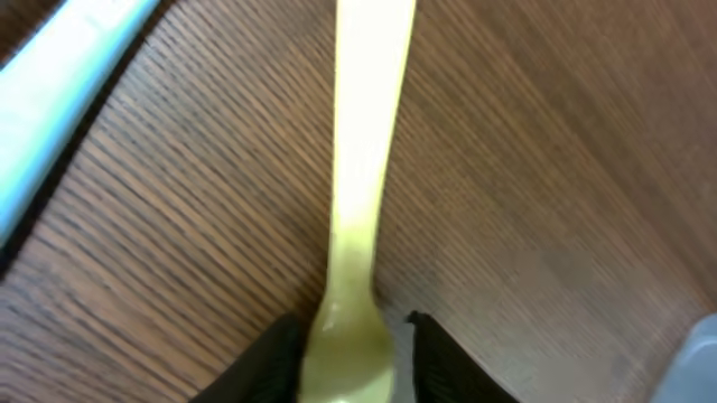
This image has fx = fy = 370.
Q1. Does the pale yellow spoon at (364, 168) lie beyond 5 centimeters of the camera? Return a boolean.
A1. true

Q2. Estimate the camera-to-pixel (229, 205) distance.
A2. 9.2 centimeters

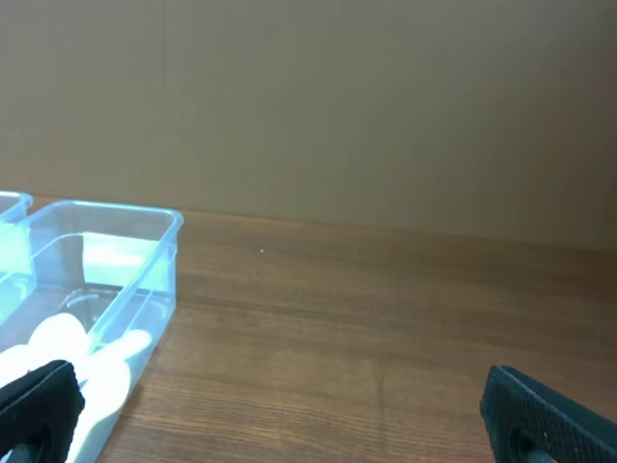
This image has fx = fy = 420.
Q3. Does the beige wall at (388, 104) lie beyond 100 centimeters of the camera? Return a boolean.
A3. false

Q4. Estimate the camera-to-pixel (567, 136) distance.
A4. 57.8 centimeters

